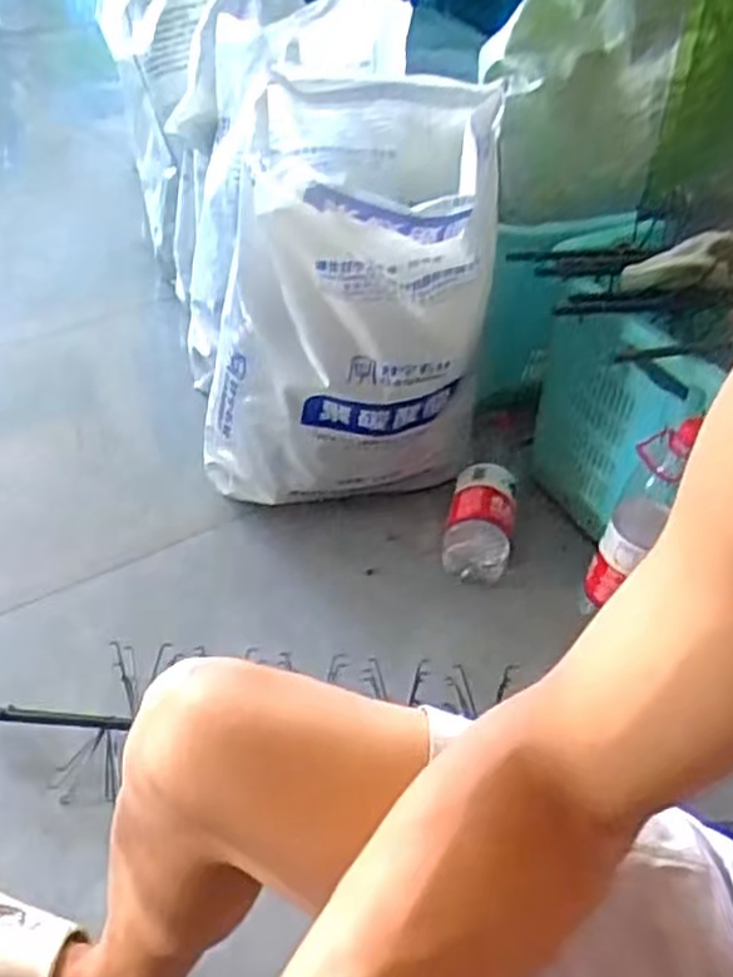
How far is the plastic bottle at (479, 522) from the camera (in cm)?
118.9
